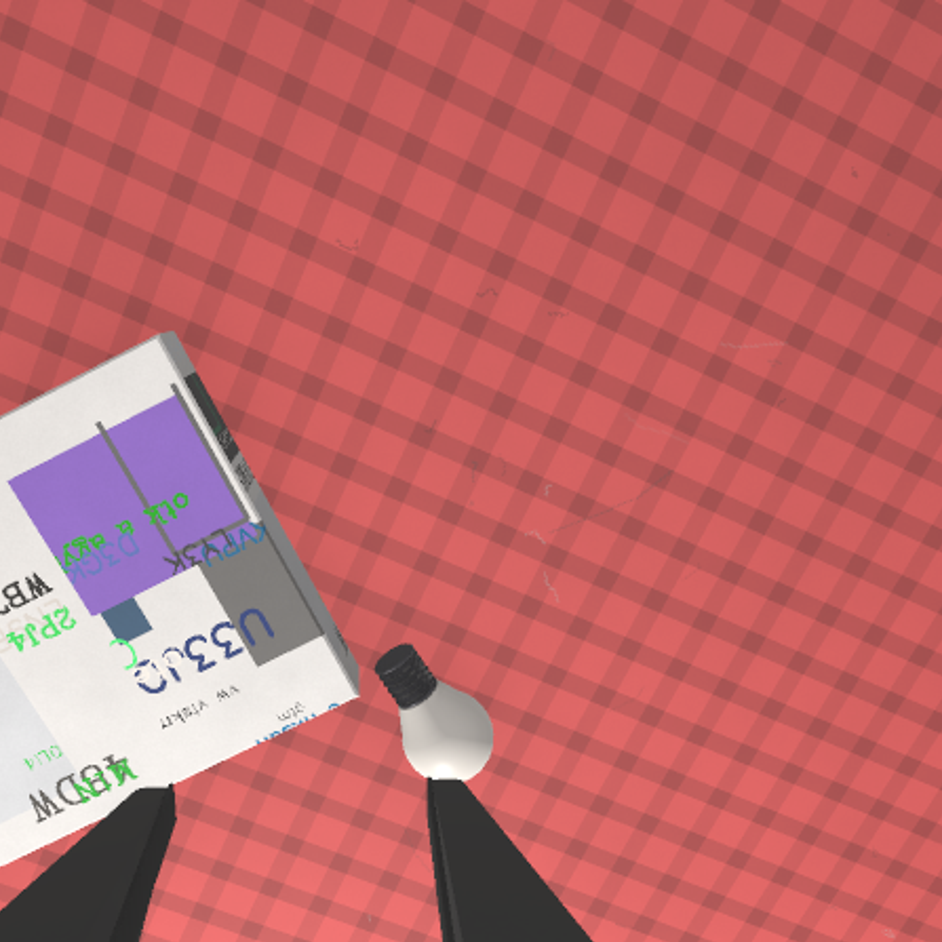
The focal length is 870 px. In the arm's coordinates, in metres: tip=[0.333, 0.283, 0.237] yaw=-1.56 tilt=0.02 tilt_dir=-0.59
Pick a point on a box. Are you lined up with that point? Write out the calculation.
Box: pixel (7, 645)
Going straight down, the gripper lands at: (327, 534)
Offset right in the picture ≈ -0.088 m
Offset up in the picture ≈ -0.024 m
Picture right, in the arm's axes = (cos(yaw), sin(yaw)) = (cos(-1.56), sin(-1.56)) = (0.011, -1.000)
Picture up, in the arm's axes = (-sin(yaw), cos(yaw)) = (1.000, 0.011)
Move = offset right * picture right + offset up * picture up = -0.088 * (0.011, -1.000) + (-0.024) * (1.000, 0.011) = (-0.025, 0.088) m
Target = tip + move = (0.333, 0.283) + (-0.025, 0.088) = (0.308, 0.371) m
Distance to move = sqrt((-0.025)^2 + 0.088^2) = 0.091 m
Lined up (within 0.02 m)? 0.091 >= 0.02, so no
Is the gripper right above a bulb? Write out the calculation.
Bulb: pixel (435, 719)
Going straight down, the gripper lands at: (327, 534)
Offset right in the picture ≈ 0.030 m
Offset up in the picture ≈ -0.049 m
Picture right, in the arm's axes = (cos(yaw), sin(yaw)) = (cos(-1.56), sin(-1.56)) = (0.011, -1.000)
Picture up, in the arm's axes = (-sin(yaw), cos(yaw)) = (1.000, 0.011)
Move = offset right * picture right + offset up * picture up = 0.030 * (0.011, -1.000) + (-0.049) * (1.000, 0.011) = (-0.049, -0.031) m
Target = tip + move = (0.333, 0.283) + (-0.049, -0.031) = (0.284, 0.252) m
Distance to move = sqrt((-0.049)^2 + (-0.031)^2) = 0.058 m
Lined up (within 0.02 m)? 0.058 >= 0.02, so no
